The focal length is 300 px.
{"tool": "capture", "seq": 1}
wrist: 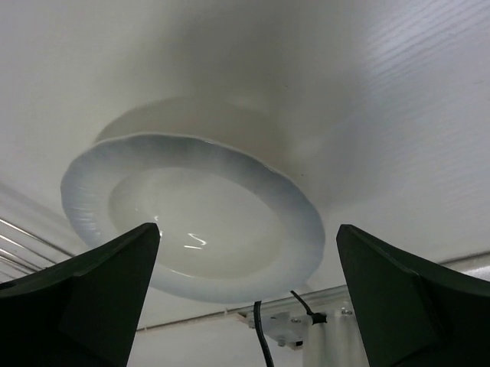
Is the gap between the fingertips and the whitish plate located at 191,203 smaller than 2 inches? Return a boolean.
false
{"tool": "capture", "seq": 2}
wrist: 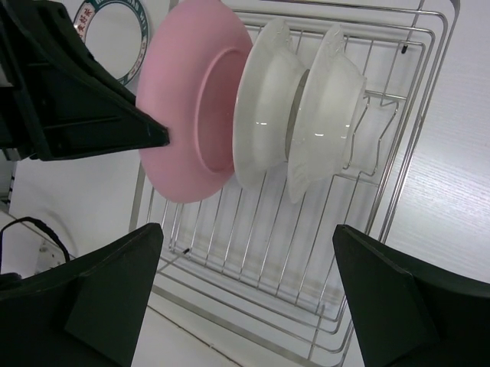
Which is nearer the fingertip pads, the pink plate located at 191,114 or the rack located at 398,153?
the pink plate
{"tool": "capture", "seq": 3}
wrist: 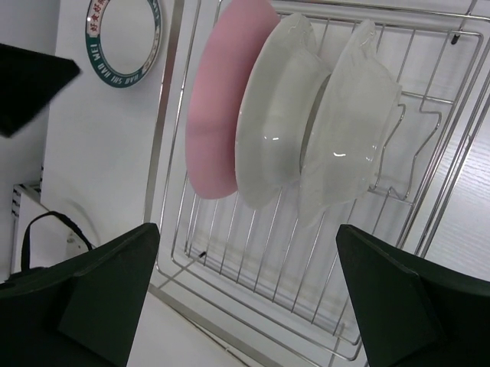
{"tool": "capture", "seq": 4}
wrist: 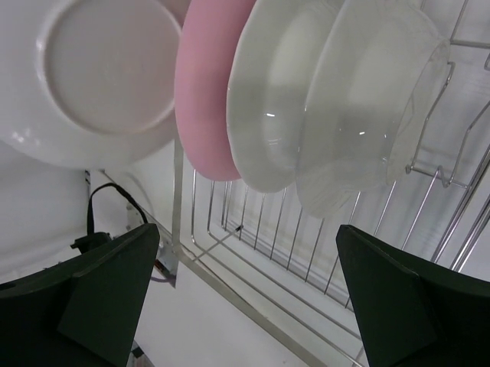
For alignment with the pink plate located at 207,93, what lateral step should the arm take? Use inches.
left 0.9 inches
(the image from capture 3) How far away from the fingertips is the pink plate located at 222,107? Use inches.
4.2 inches
